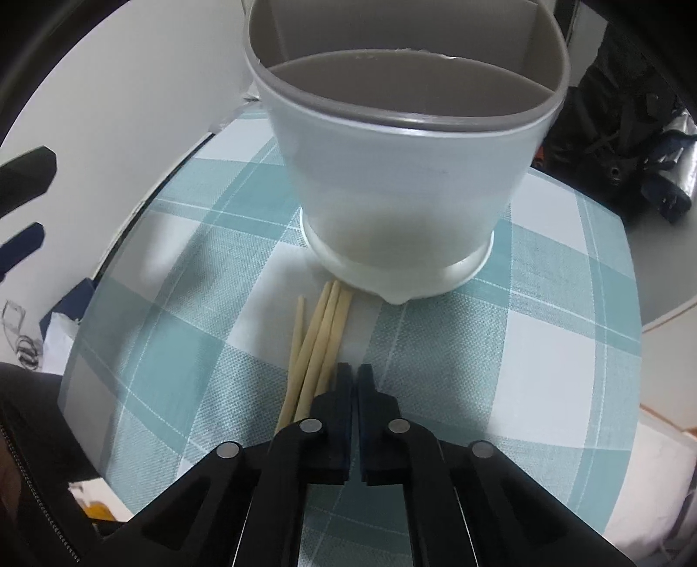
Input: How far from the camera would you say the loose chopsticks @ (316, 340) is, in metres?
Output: 0.13
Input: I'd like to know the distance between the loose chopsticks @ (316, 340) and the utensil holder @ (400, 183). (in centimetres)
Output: 9
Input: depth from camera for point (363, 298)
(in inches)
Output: 6
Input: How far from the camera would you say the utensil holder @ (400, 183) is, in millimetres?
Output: 66
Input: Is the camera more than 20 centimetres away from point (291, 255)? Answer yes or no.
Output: No.
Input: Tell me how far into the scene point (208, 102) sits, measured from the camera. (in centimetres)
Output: 71
